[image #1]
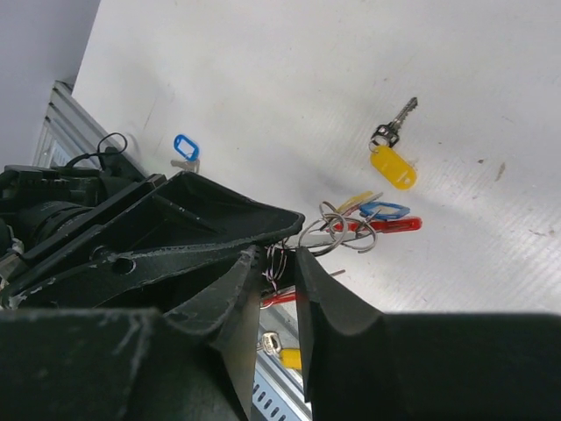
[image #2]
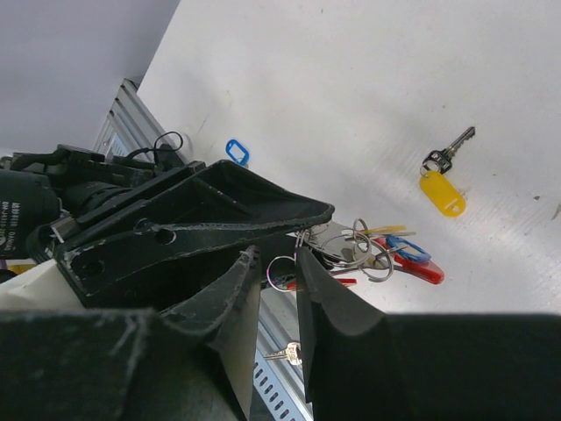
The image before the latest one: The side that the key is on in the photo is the right.
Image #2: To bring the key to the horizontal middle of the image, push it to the left.
